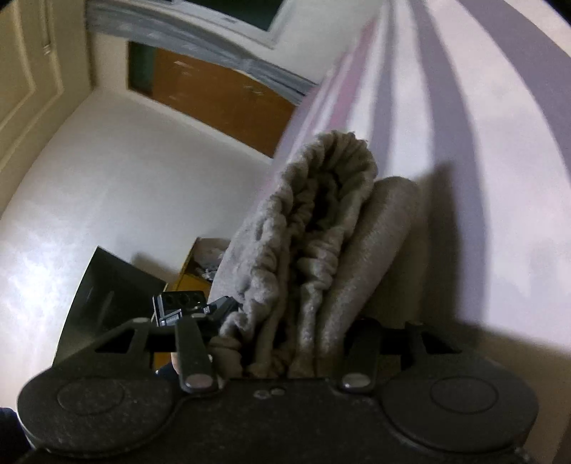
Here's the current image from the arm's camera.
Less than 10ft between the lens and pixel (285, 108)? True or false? True.
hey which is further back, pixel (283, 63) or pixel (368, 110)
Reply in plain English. Pixel (283, 63) is deeper.
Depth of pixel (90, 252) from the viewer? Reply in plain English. Looks like 6.2ft.
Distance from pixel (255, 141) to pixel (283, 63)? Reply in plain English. About 3.0ft, straight-line.
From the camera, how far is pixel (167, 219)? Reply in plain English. 7.2ft, roughly.
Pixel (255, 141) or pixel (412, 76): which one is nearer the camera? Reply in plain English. It's pixel (412, 76).
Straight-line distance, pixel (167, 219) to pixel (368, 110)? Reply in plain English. Straight line: 7.1ft.
